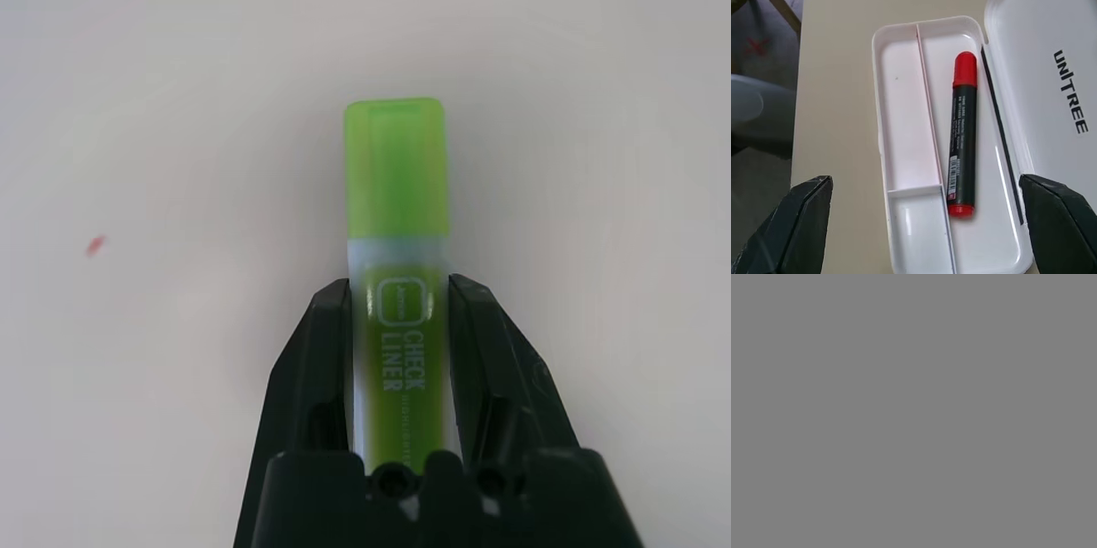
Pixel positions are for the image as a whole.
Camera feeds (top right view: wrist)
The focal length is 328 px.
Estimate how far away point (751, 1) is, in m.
1.387
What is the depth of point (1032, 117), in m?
0.211
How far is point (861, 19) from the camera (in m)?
0.281
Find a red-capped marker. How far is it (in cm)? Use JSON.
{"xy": [963, 135], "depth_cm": 22.2}
